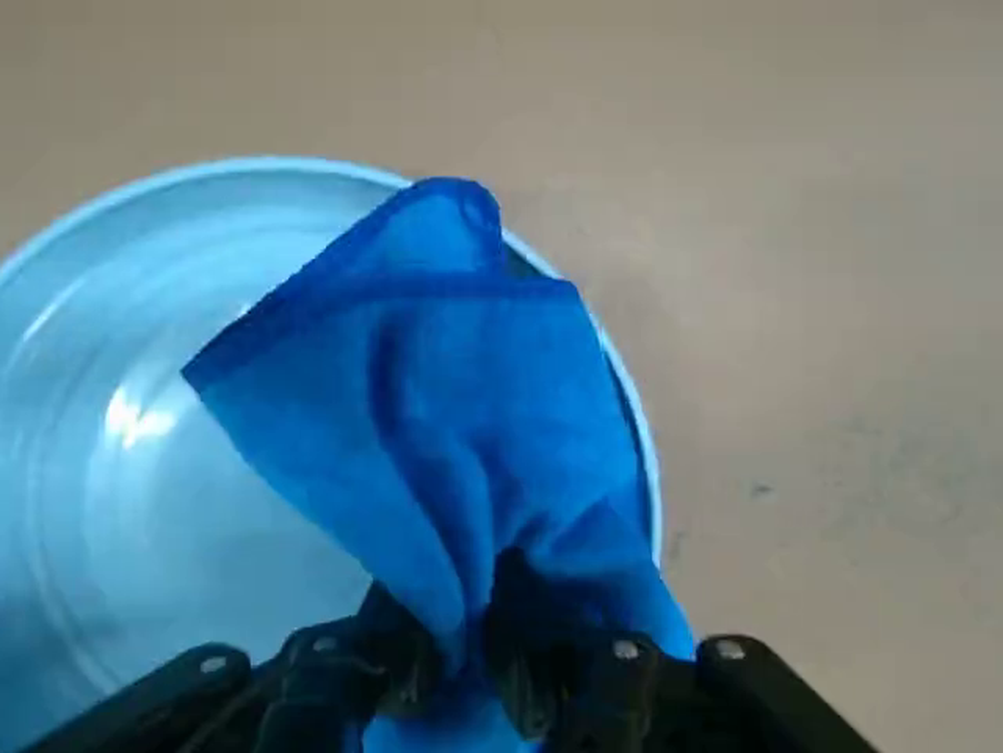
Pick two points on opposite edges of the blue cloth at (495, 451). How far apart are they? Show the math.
Physical size ≈ 7.3 cm
Opposite edges: (331, 533), (616, 391)
Size in pixels = √((616 − 331)² + (533 − 391)²) = 318 px
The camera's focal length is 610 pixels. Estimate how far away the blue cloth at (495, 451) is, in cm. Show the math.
Distance from the camera = focal length × physical size ÷ size in pixels = 610 × 7.3 ÷ 318 = 14.0 cm
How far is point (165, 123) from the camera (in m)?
0.172
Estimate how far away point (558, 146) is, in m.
0.183
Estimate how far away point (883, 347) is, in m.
0.200
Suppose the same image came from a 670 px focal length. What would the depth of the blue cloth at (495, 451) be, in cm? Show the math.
Distance from the camera = focal length × physical size ÷ size in pixels = 670 × 7.3 ÷ 318 = 15.4 cm
